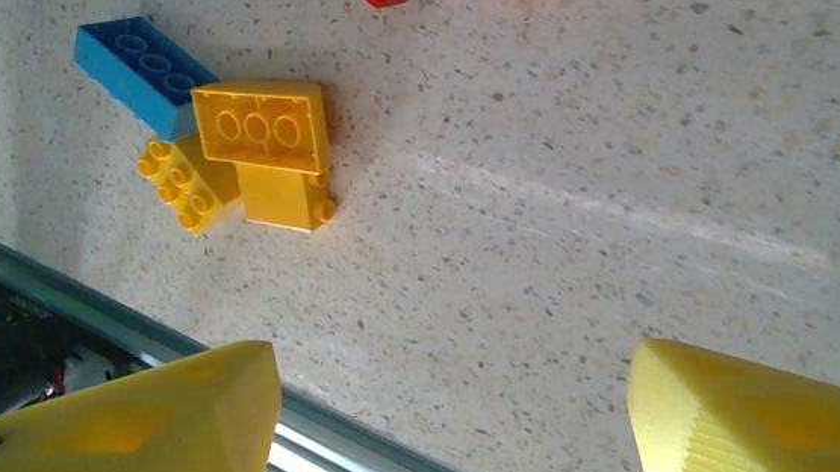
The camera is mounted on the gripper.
The lateral shift required before the jaws line up with the metal rail seen at (x=123, y=335) is 22.1 centimeters to the left.
The camera depth at the metal rail seen at (x=123, y=335) is 39.9 centimeters.
